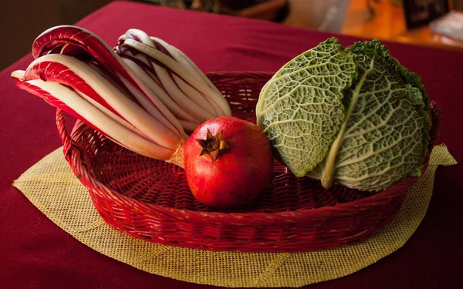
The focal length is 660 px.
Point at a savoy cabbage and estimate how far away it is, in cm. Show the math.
Pixel: (347, 116)
Endpoints: (261, 92), (427, 139)
Size in pixels = √((427 - 261)² + (139 - 92)²) = 173 px
True size ≈ 18.1 cm
Depth = focal length × true size / size in pixels = 660 × 18.1 / 173 = 69.1 cm
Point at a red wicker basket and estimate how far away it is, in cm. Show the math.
Pixel: (235, 230)
Endpoints: (72, 168), (396, 211)
Size in pixels = √((396 - 72)² + (211 - 168)²) = 327 px
True size ≈ 34.5 cm
Depth = focal length × true size / size in pixels = 660 × 34.5 / 327 = 69.6 cm
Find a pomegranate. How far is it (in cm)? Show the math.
Pixel: (228, 162)
Endpoints: (212, 206), (241, 119)
Size in pixels = √((241 - 212)² + (206 - 119)²) = 92 px
True size ≈ 9.6 cm
Depth = focal length × true size / size in pixels = 660 × 9.6 / 92 = 68.9 cm
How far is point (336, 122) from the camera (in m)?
0.673
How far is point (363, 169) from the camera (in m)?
0.684
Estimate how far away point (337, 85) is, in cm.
68.0
